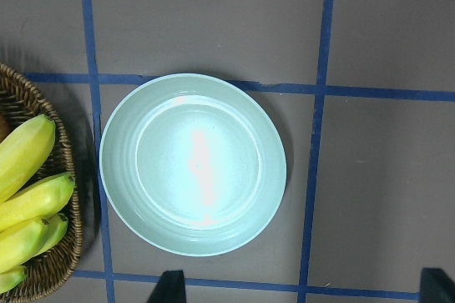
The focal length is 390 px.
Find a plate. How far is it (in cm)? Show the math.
Pixel: (194, 159)
Edge pixels: (100, 164), (285, 164)
Apparent size = 285 − 100 = 185 px
Physical size ≈ 19.4 cm
Distance from the camera = focal length × physical size / apparent size = 390 × 19.4 / 185 = 40.9 cm
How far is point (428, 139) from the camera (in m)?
0.41
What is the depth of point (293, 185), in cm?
43.4
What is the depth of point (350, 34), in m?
0.39
